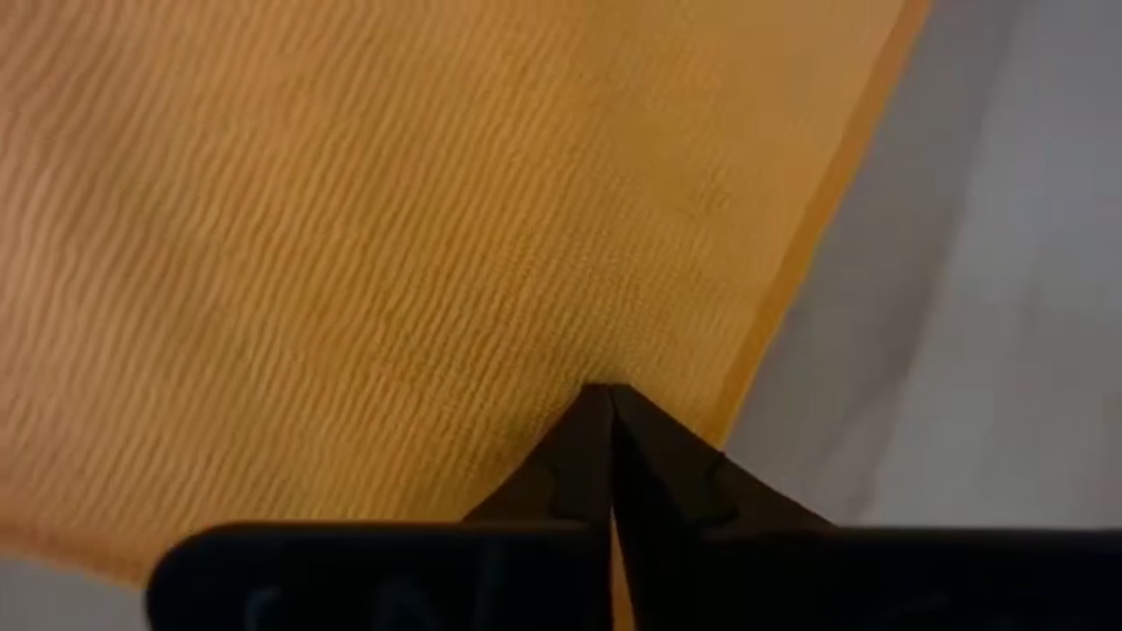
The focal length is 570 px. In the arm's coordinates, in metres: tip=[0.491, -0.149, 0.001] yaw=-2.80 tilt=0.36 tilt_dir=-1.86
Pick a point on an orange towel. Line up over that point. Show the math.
Orange towel: pixel (383, 212)
Where the gripper would land: (618, 420)
Error right in the image ~ -0.043 m
Error up in the image ~ 0.038 m
Image right, in the arm's axes = (cos(yaw), sin(yaw)) = (cos(-2.80), sin(-2.80)) = (-0.942, -0.335)
Image up, in the arm's axes = (-sin(yaw), cos(yaw)) = (0.335, -0.942)
Move = error right * image right + error up * image up = -0.043 * (-0.942, -0.335) + 0.038 * (0.335, -0.942) = (0.053, -0.021) m
Target = tip + move = (0.491, -0.149) + (0.053, -0.021) = (0.544, -0.170) m
Length of the move = sqrt(0.053**2 + (-0.021)**2) = 0.057 m
Lined up already (within 0.02 m)? 0.057 >= 0.02, so no
